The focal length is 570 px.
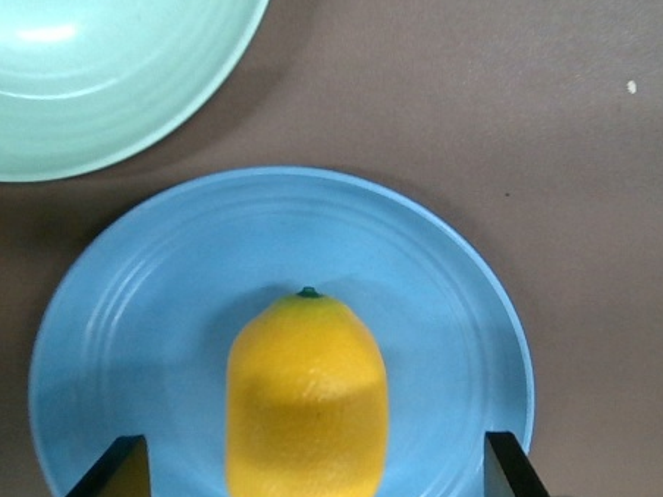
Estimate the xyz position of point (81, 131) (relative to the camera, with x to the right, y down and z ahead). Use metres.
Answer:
(-0.090, -0.042, 0.206)

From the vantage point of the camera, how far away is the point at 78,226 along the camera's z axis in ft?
0.762

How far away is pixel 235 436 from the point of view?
0.191 meters

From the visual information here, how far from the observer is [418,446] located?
0.241 metres

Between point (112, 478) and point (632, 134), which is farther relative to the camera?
point (632, 134)

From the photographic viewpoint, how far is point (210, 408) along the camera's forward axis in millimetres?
240

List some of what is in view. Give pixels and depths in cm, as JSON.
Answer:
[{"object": "blue plate", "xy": [144, 323], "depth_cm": 23.0}, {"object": "lemon", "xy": [307, 414], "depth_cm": 18.3}]

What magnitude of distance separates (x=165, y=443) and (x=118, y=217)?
0.315ft

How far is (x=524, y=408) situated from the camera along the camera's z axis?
0.725 ft

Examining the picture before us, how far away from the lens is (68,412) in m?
0.227

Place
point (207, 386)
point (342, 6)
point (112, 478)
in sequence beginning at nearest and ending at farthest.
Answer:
point (112, 478)
point (342, 6)
point (207, 386)

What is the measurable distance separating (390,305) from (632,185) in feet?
0.359

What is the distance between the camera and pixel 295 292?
229 millimetres

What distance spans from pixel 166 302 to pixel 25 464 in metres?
0.104

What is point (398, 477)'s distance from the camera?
0.801 ft

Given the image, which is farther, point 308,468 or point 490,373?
point 490,373

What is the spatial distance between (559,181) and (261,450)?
15.2 centimetres

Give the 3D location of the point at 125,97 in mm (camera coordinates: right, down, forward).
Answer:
(-75, -55, 207)
